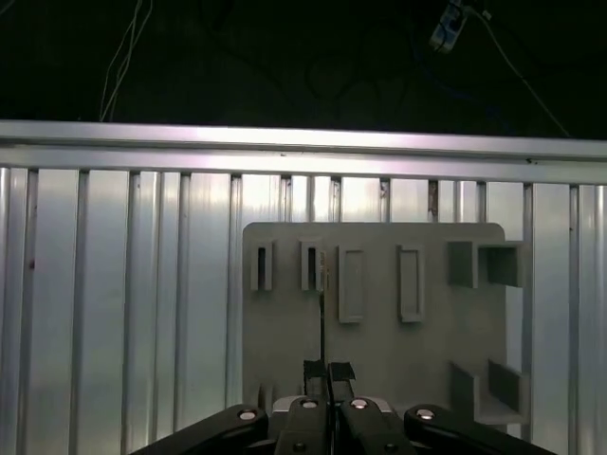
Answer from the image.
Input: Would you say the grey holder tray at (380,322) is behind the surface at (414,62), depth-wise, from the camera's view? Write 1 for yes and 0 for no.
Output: 0
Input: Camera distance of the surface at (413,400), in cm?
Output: ~29.0 cm
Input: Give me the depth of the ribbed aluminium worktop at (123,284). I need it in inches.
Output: ~11.5 in
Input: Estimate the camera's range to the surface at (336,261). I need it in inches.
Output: ~11.4 in
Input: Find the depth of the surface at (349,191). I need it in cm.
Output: ~30.2 cm
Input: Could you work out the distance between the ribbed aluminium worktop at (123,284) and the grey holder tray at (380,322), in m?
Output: ~0.202 m
